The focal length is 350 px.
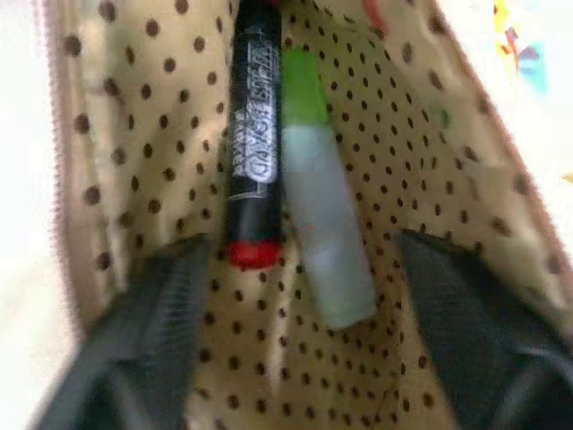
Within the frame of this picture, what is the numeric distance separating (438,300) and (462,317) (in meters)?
0.010

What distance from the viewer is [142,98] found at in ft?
0.270

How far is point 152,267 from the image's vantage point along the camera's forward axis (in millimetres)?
74

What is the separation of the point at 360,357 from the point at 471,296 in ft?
0.243

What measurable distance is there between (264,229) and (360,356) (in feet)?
0.201

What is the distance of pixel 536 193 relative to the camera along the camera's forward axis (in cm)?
6.4

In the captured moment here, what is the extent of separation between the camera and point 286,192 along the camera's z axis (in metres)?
0.129

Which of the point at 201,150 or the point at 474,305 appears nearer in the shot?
the point at 474,305

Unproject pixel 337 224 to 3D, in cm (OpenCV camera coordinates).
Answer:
(2.0, 0.3, 12.7)

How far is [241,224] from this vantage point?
4.38 inches

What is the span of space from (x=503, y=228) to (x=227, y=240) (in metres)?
0.076

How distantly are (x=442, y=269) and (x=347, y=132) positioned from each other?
8.2 centimetres

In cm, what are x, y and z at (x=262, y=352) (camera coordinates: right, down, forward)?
(-0.6, 4.4, 11.3)

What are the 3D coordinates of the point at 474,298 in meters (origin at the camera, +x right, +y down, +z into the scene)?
(0.036, 0.016, 0.065)

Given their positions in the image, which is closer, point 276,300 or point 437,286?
point 437,286

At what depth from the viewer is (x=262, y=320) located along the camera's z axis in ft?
0.386

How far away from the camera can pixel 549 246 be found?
0.212ft

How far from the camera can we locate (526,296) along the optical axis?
6.8cm

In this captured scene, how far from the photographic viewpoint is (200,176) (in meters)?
0.112
